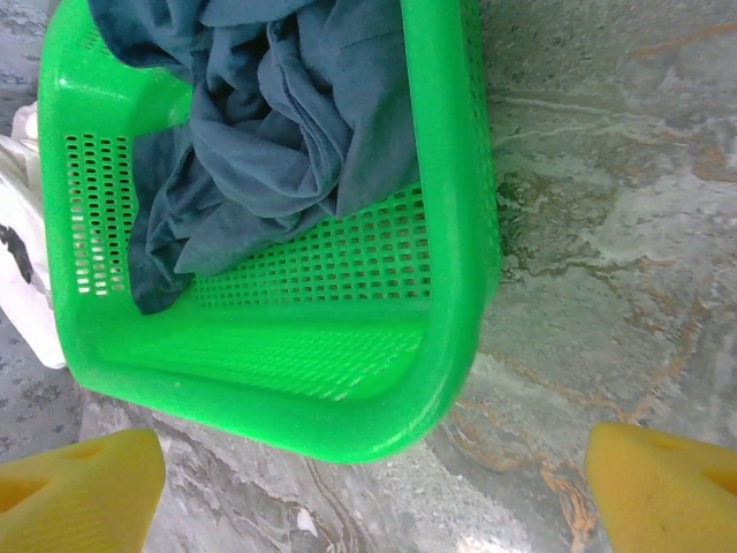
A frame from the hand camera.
The spot at pixel (681,47) is at a depth of 16 cm.
Along the camera's viewing axis, the spot at pixel (667,300) is 17 cm out.
Measured from the camera, the spot at pixel (290,403) is 17 cm away.
The spot at pixel (358,392) lies at roughly 16 cm from the camera.
From the camera's viewpoint, the closer of the spot at pixel (715,101) and the spot at pixel (597,175) is the spot at pixel (715,101).
The depth of the spot at pixel (316,418) is 16 cm.
